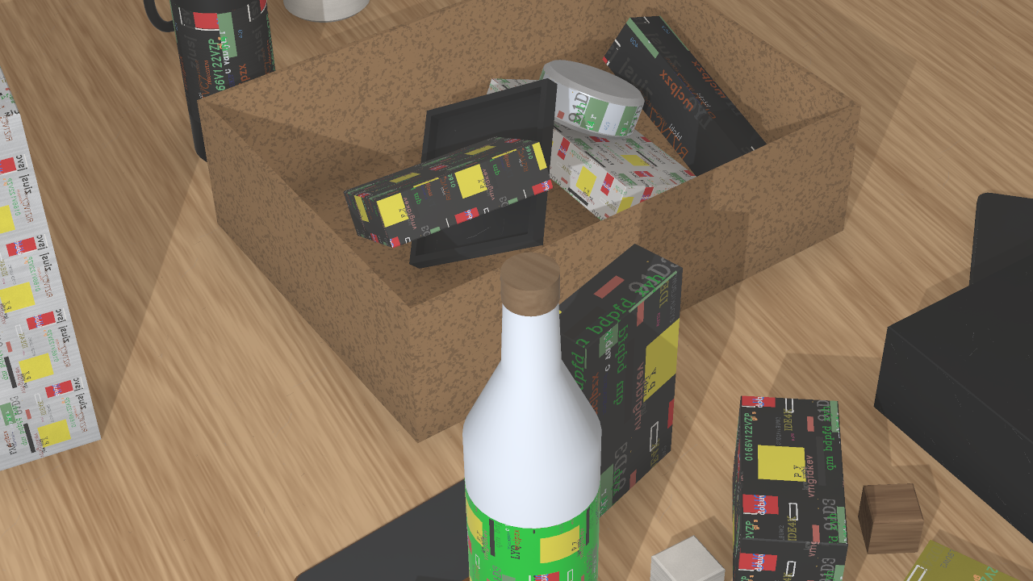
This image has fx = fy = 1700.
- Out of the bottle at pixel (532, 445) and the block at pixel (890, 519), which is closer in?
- The bottle.
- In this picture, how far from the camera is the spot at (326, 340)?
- 1.257 meters.
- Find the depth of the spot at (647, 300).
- 1.044 meters.
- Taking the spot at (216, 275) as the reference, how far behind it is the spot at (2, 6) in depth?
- 0.304 meters.
